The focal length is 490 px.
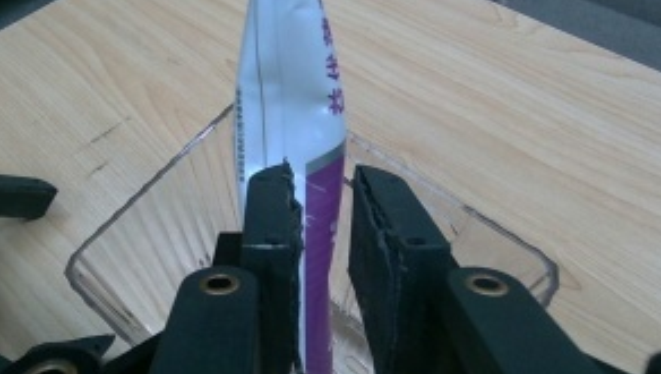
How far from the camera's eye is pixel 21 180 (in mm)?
245

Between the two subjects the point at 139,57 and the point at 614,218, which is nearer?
the point at 614,218

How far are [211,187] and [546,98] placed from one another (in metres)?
0.251

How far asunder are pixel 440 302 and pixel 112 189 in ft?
0.824

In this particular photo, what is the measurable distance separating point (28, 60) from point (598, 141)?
38.7 cm

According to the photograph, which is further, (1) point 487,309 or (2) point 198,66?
(2) point 198,66

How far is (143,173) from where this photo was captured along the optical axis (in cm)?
28.6

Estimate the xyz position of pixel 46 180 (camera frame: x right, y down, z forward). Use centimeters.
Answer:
(-17.0, -0.4, 27.8)

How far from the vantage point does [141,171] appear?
0.286 m

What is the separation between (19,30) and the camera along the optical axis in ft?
1.150

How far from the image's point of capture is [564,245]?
0.275 m

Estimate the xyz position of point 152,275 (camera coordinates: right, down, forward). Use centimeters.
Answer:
(-6.4, 3.2, 17.1)

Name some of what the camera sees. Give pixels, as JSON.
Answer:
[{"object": "clear ribbed container", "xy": [141, 232]}]

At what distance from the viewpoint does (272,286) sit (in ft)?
0.250

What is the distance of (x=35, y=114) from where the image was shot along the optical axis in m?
0.305

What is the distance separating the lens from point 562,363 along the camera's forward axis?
0.058m

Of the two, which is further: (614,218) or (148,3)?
(148,3)

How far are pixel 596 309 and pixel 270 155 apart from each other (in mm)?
195
